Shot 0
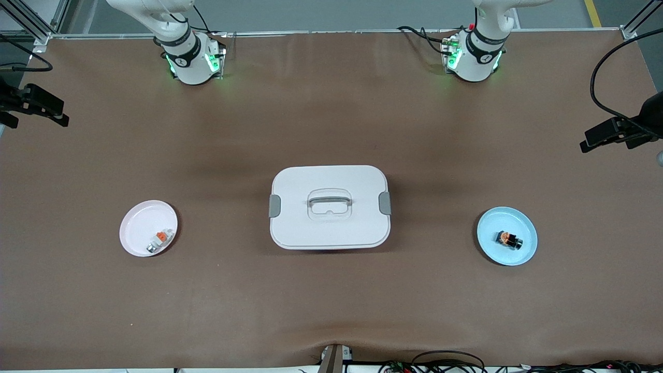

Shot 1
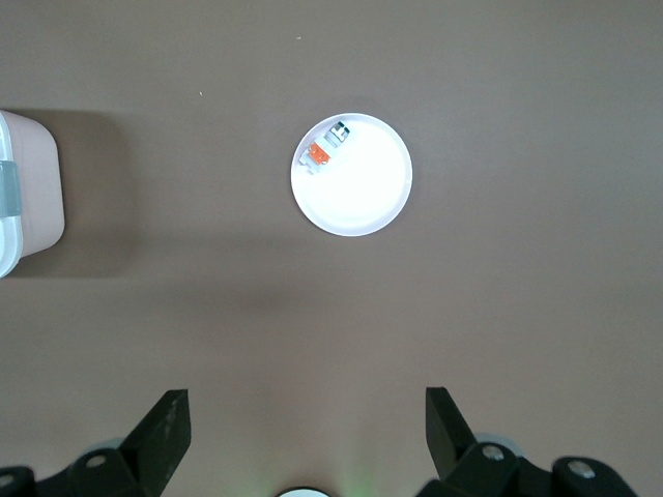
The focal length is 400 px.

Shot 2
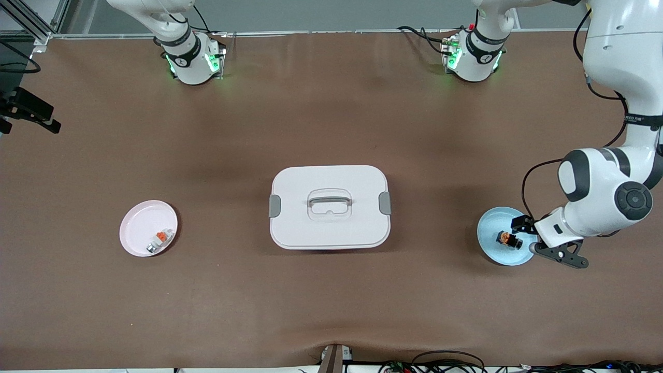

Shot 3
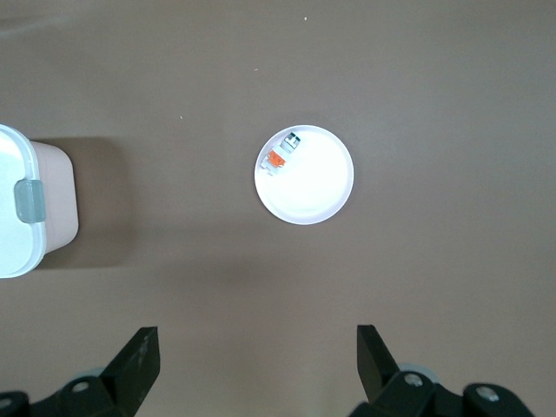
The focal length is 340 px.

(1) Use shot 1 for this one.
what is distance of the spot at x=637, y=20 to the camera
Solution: The depth is 59.0 centimetres.
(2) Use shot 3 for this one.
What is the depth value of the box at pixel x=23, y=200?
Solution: I'd say 50.2 centimetres.
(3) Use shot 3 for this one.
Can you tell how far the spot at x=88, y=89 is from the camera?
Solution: Somewhere near 63.5 centimetres.
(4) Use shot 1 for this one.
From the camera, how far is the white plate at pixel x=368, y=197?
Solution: Maybe 62.2 centimetres.
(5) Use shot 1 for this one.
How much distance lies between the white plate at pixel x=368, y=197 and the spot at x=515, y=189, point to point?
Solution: Close to 23.4 centimetres.
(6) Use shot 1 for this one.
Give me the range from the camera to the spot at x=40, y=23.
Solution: Estimated at 57.5 centimetres.
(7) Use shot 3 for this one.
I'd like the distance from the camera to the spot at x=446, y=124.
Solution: Close to 62.3 centimetres.
